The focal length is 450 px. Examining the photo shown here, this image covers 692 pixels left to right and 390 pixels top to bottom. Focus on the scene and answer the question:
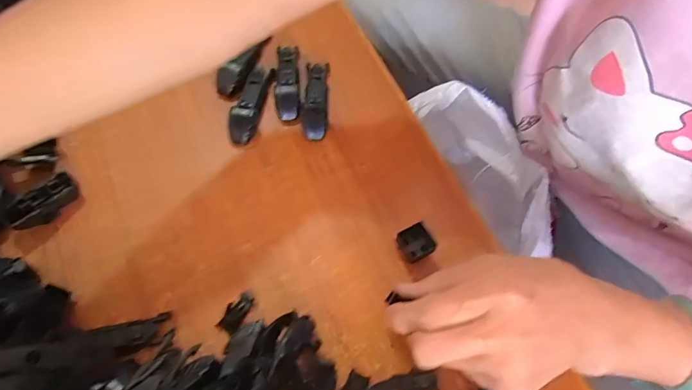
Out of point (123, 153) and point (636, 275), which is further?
point (636, 275)

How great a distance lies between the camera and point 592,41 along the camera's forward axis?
0.255m

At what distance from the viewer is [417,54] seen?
490 mm

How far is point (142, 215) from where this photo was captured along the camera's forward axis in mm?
311

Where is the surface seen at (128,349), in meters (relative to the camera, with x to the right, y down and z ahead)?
(-0.128, 0.090, 0.264)

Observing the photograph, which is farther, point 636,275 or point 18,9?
point 636,275

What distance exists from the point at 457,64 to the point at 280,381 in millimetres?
393

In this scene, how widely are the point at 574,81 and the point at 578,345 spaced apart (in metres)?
0.158

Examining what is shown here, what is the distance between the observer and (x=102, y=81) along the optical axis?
210 millimetres

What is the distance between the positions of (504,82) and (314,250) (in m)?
0.342

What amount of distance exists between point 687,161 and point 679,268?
0.168 metres

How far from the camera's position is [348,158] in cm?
33.0

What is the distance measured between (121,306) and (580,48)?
1.040ft

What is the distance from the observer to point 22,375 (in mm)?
225

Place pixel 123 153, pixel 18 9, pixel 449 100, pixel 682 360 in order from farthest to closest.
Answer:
pixel 449 100 > pixel 123 153 > pixel 682 360 > pixel 18 9

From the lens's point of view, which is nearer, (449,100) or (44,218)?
(44,218)

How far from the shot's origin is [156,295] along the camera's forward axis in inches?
11.05

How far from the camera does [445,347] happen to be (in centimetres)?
22.5

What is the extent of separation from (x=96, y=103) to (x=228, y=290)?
0.131 metres

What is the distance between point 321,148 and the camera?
334 millimetres

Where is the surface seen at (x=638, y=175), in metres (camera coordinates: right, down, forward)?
(0.189, -0.013, 0.296)

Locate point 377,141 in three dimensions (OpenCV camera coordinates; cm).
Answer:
(2.4, -4.0, 33.9)

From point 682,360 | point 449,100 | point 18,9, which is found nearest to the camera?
point 18,9
